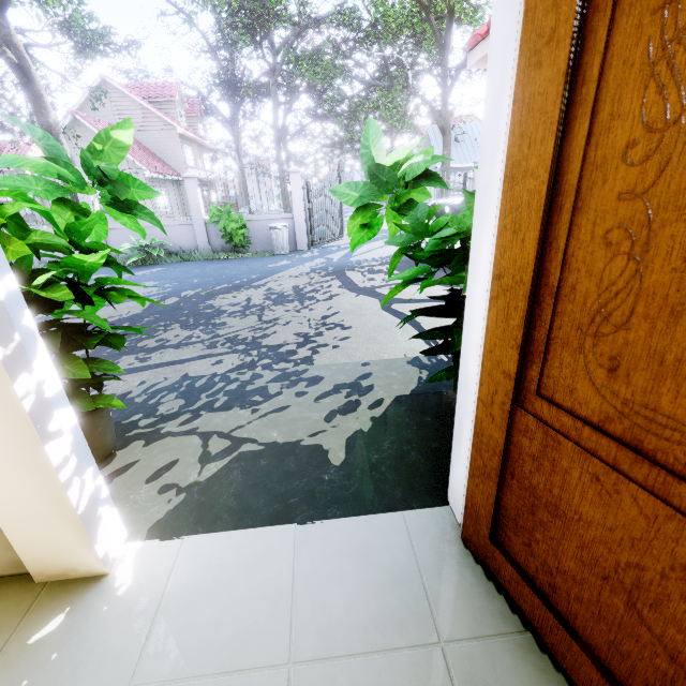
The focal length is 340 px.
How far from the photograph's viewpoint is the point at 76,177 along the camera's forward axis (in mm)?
2072

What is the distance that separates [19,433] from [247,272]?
8127mm

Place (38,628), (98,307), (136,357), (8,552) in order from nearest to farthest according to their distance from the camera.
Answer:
(38,628) < (8,552) < (98,307) < (136,357)

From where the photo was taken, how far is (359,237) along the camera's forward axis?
247 centimetres

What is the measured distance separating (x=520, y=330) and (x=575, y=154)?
429 millimetres

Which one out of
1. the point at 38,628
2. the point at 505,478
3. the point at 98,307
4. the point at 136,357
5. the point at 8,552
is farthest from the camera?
the point at 136,357

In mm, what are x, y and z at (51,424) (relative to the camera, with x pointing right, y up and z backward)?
(-1009, -284, -1189)

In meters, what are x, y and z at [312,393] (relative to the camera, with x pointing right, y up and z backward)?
(-0.27, -0.44, -2.99)

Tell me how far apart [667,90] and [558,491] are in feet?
3.03

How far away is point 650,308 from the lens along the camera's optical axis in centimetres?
68

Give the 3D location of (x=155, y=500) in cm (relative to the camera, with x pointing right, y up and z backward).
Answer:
(-96, -80, -175)

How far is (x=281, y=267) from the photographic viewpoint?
30.4 ft

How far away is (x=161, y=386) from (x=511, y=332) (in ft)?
10.5

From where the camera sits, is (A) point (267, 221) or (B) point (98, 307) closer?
(B) point (98, 307)

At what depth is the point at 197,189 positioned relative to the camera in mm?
10969

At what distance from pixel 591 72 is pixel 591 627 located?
53.4 inches

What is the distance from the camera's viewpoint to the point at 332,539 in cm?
150

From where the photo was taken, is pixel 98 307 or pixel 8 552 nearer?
pixel 8 552

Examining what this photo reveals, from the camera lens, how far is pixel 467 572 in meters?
1.34

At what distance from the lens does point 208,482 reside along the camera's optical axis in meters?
1.84

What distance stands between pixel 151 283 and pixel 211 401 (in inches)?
261

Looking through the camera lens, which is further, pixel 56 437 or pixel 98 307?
pixel 98 307

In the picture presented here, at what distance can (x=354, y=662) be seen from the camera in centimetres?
110
